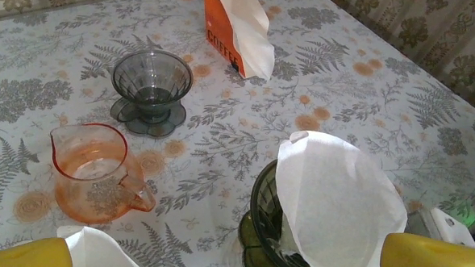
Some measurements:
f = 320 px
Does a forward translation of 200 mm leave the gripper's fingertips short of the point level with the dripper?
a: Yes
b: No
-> b
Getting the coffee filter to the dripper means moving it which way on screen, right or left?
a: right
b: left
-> b
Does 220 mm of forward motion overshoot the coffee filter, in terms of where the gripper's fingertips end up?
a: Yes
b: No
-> a
